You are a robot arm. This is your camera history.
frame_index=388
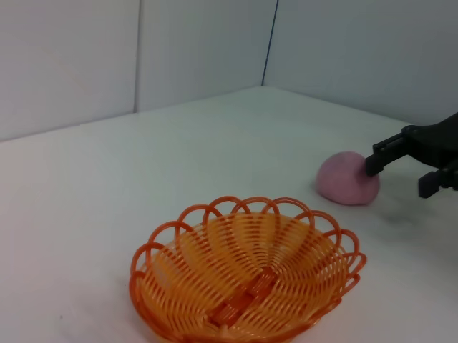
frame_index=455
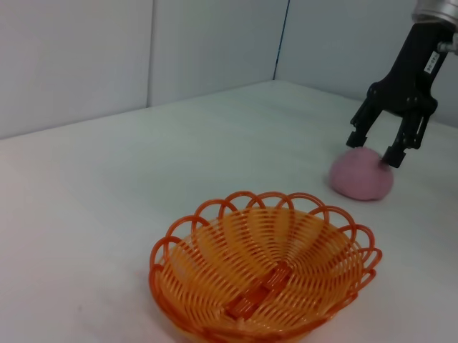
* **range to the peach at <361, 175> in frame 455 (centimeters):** 43.4
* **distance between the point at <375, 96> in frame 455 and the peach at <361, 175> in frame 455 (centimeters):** 8.6
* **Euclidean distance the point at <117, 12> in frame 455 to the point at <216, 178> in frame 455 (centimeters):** 24.2
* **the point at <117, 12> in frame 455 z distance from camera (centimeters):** 52.3
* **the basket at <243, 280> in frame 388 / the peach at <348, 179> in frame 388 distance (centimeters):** 18.0
